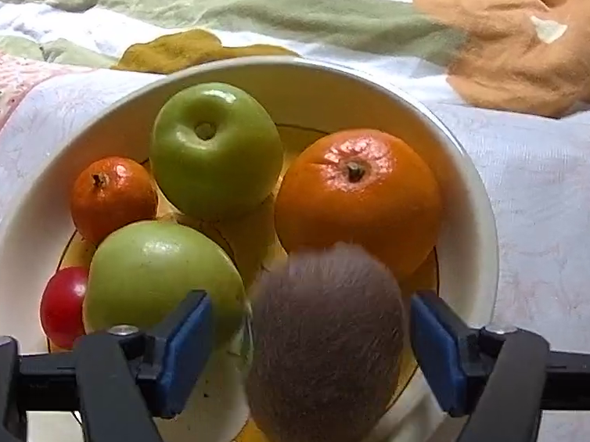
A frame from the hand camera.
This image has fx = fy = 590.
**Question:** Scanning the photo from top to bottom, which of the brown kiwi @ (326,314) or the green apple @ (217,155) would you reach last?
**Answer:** The brown kiwi.

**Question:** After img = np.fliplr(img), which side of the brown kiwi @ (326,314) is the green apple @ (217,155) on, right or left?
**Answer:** Right.

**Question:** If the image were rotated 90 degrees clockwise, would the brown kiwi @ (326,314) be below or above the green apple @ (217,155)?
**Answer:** Below.

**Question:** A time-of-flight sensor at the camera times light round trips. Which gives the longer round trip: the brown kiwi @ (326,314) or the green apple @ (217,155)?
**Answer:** The green apple.

